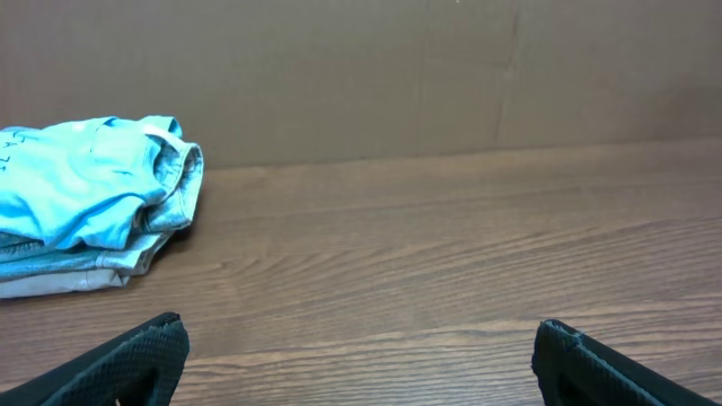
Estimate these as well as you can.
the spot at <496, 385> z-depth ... 0.265 m
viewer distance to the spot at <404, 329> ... 0.310 m
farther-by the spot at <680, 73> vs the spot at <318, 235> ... 0.205 m
